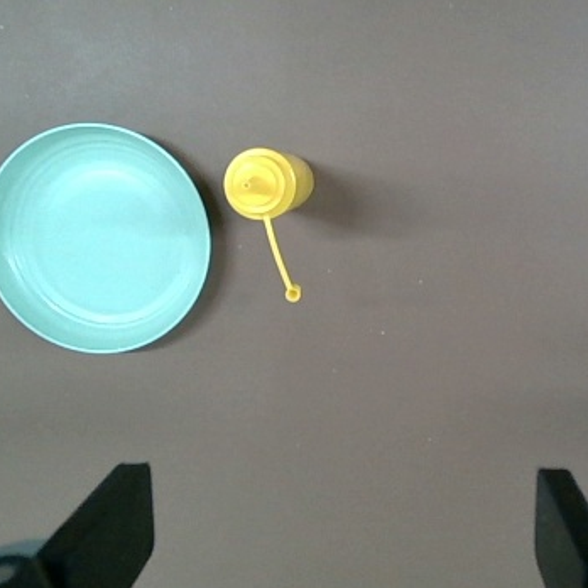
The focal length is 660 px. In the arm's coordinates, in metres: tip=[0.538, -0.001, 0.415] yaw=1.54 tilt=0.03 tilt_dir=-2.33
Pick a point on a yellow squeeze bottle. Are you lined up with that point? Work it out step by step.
Yellow squeeze bottle: pixel (266, 183)
Where the gripper would land: (388, 267)
Offset right in the image ~ -0.074 m
Offset up in the image ~ 0.075 m
Image right, in the arm's axes = (cos(yaw), sin(yaw)) = (cos(1.54), sin(1.54)) = (0.031, 1.000)
Image up, in the arm's axes = (-sin(yaw), cos(yaw)) = (-1.000, 0.031)
Move = offset right * image right + offset up * image up = -0.074 * (0.031, 1.000) + 0.075 * (-1.000, 0.031) = (-0.077, -0.072) m
New position = tip + move = (0.538, -0.001) + (-0.077, -0.072) = (0.461, -0.073) m
Distance to move = sqrt((-0.077)**2 + (-0.072)**2) = 0.105 m
Lined up (within 0.02 m)? 0.105 >= 0.02, so no
